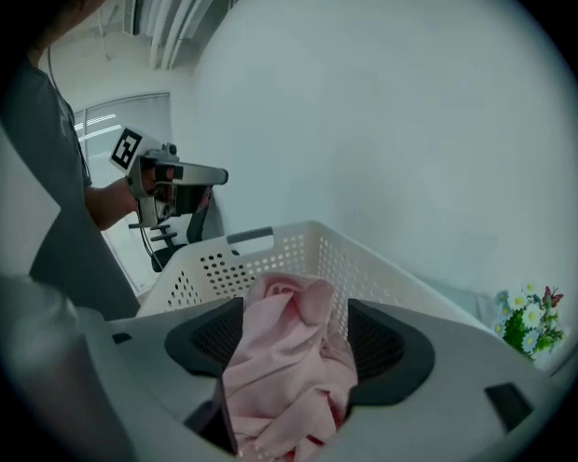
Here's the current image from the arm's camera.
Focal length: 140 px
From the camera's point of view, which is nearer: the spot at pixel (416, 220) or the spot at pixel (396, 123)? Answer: The spot at pixel (396, 123).
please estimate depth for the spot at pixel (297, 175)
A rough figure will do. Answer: 561 mm.
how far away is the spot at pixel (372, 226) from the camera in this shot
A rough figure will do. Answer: 419 mm.
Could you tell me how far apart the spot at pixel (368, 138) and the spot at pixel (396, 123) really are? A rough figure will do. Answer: 89 mm.
